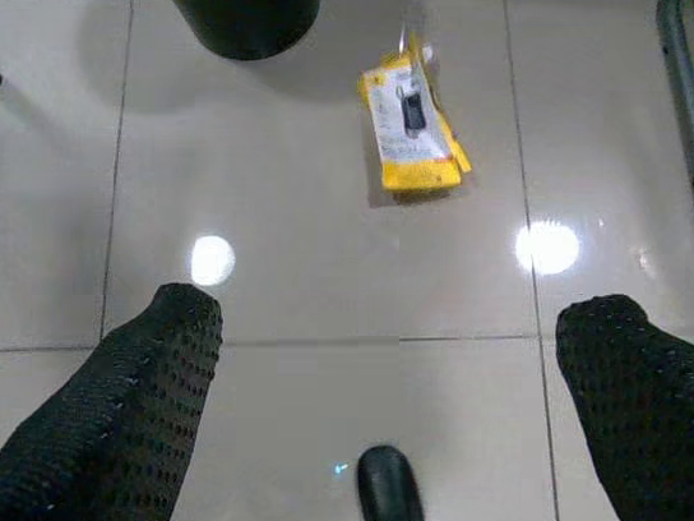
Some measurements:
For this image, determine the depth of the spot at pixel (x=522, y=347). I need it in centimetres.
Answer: 63.6 cm.
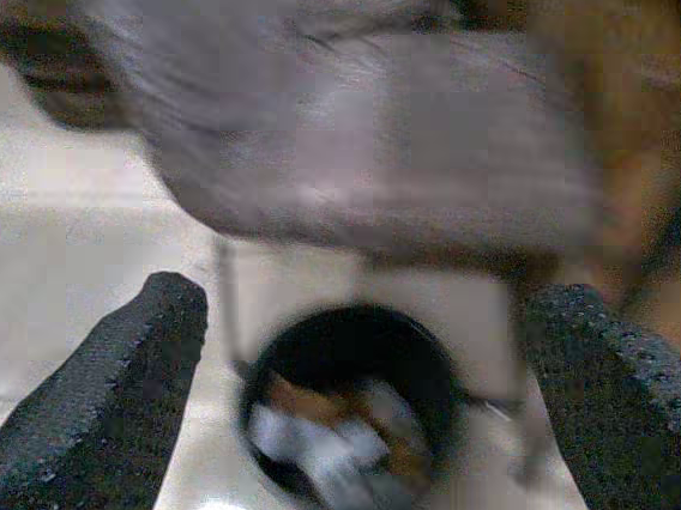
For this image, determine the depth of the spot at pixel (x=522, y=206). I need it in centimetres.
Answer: 45.7 cm.
